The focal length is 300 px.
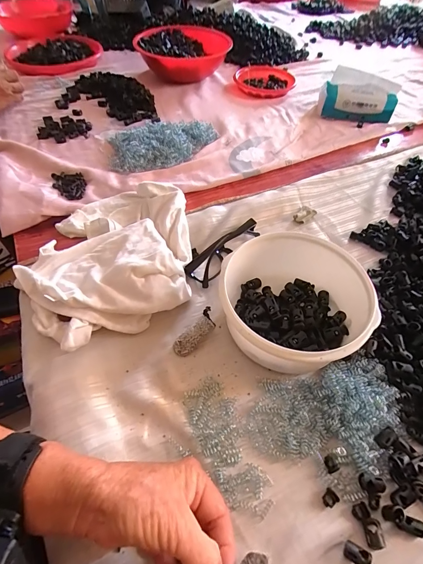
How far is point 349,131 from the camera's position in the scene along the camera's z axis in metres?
0.648

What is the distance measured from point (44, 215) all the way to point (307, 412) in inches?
18.75

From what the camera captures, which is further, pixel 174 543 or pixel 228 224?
pixel 228 224

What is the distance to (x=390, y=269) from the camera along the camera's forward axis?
16.00 inches

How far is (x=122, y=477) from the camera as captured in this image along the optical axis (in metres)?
0.212

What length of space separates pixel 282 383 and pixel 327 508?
0.365ft

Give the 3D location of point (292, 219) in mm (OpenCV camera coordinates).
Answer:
(130, -100, 485)

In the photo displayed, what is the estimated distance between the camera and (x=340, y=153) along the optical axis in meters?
0.606

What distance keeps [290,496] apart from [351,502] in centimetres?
5.3

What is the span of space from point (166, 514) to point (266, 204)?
41.1 centimetres

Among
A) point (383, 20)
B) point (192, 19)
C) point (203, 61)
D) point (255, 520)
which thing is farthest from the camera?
point (192, 19)

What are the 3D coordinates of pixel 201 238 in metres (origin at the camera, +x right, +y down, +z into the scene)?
(-0.014, -0.065, 0.450)

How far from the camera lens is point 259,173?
1.842ft

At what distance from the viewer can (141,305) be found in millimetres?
348

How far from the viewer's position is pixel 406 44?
3.283ft

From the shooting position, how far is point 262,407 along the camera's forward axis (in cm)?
31.0

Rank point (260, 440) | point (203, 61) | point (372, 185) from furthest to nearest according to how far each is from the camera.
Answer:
point (203, 61) > point (372, 185) > point (260, 440)

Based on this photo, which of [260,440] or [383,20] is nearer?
[260,440]

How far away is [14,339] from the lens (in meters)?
0.699

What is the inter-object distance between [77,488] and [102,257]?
0.279 metres

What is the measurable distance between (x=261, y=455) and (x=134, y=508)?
13.4cm

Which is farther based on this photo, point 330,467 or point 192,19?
point 192,19

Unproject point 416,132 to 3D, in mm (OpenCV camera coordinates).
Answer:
(447, -325, 656)
